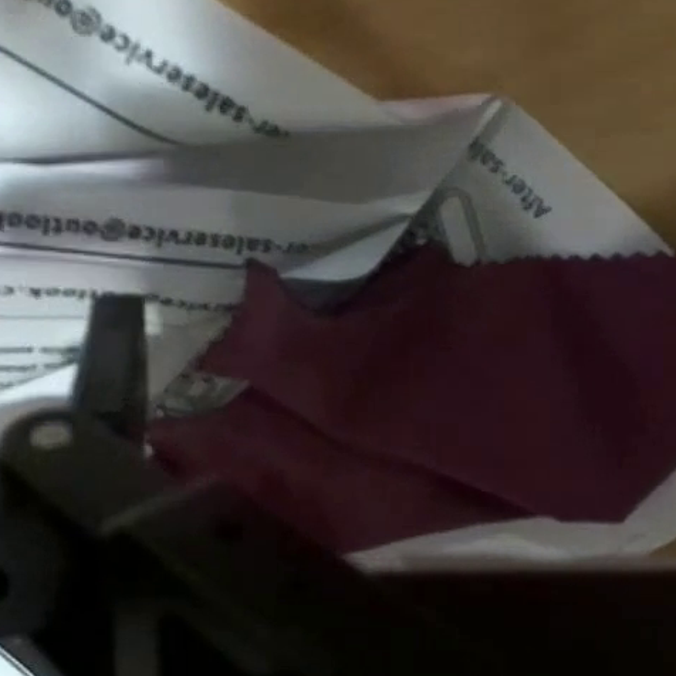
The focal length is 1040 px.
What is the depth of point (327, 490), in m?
0.222
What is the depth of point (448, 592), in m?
0.092
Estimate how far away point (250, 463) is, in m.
0.224
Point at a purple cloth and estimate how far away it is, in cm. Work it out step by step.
Position in the image: (502, 401)
Endpoints: (497, 261), (538, 515)
Span in pixels = √((538 - 497)² + (515 - 261)²) = 257 px
True span ≈ 5.4 cm
Depth = focal length × true span / span in pixels = 1040 × 5.4 / 257 = 21.9 cm
